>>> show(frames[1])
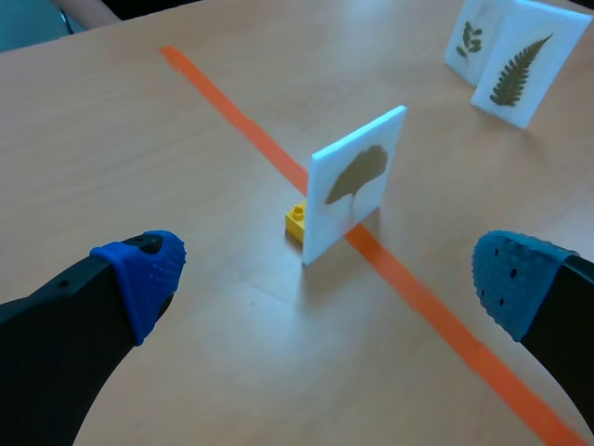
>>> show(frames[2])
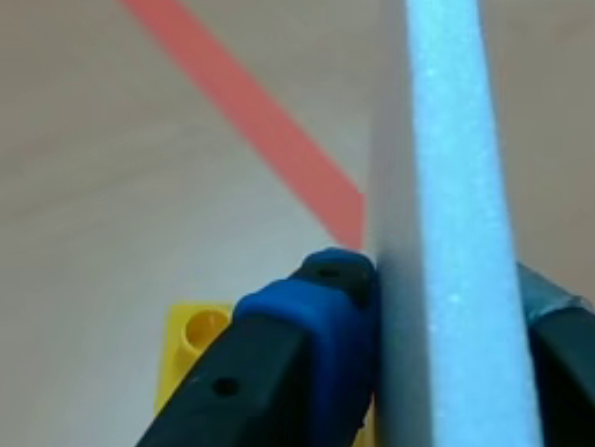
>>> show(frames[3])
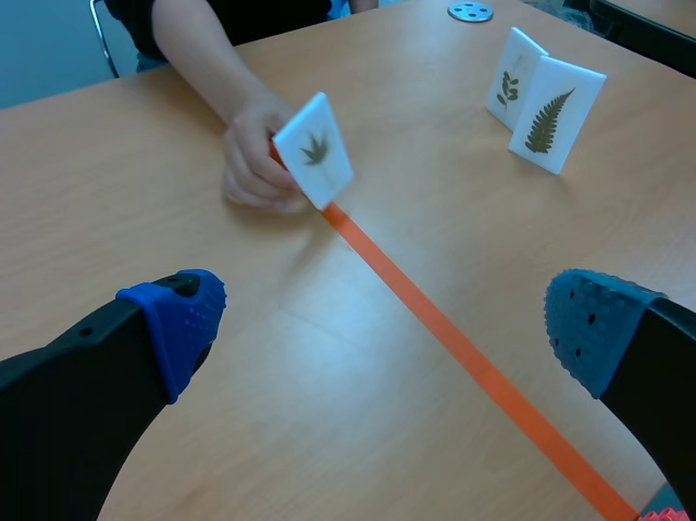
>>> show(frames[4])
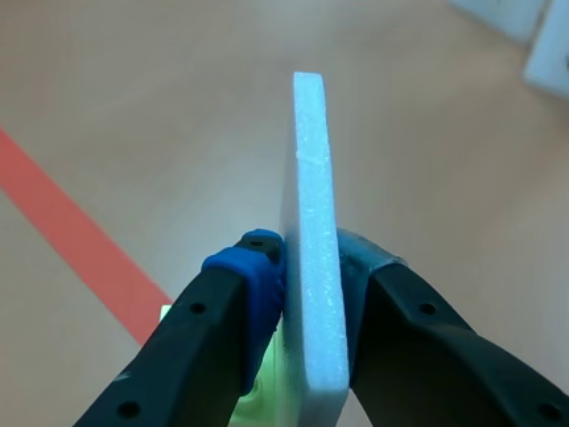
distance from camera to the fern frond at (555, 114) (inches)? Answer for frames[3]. 17.0 in.
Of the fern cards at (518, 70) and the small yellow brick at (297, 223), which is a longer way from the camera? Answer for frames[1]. The fern cards.
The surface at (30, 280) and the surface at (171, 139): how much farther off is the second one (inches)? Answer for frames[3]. 4.6 in.
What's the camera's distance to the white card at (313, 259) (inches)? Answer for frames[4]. 3.3 in.
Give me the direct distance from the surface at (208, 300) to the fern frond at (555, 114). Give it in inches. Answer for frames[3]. 17.4 in.
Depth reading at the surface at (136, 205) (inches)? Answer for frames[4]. 8.8 in.
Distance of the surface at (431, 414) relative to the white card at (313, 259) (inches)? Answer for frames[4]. 1.2 in.
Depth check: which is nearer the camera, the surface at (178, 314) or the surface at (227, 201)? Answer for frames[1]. The surface at (178, 314).
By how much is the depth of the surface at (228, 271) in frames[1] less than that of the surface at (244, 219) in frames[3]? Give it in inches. 5.3 in.
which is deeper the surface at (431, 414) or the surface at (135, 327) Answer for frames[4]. The surface at (135, 327).
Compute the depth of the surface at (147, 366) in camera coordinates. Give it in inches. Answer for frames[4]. 2.9 in.
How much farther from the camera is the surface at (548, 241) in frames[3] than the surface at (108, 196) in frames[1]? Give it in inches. 3.7 in.
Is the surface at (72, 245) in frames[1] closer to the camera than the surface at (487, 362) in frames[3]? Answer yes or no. Yes.
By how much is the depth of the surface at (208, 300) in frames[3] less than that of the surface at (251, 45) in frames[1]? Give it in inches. 13.8 in.
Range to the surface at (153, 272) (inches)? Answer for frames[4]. 7.9 in.
